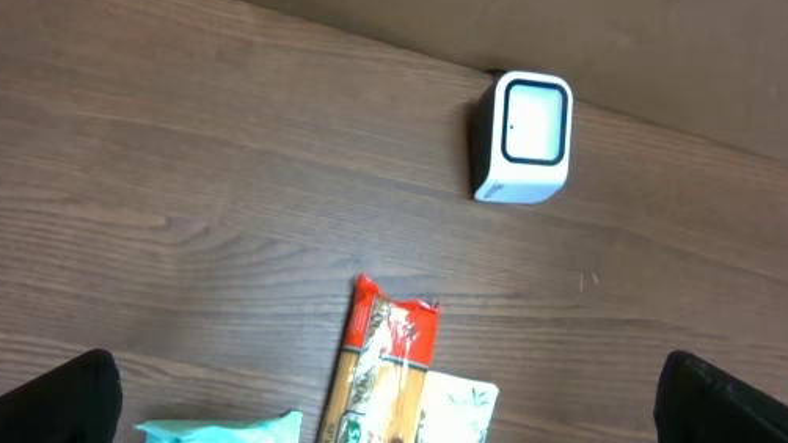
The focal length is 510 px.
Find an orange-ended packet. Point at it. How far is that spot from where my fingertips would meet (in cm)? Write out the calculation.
Where the fingertips would meet: at (377, 380), depth ≈ 9.5 cm
Orange-ended packet: at (372, 409), depth ≈ 43.9 cm
Ahead = object depth - fingertip depth = 43.9 - 9.5 = 34.4 cm
Right of the fingertips ≈ -0.7 cm
Down from the fingertips ≈ 14.7 cm
Distance = √(ahead² + right² + down²) = √(34.4² + (-0.7)² + 14.7²) = 37.4 cm
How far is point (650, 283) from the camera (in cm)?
59.2
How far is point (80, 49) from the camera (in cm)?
50.2
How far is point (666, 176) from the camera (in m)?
0.645
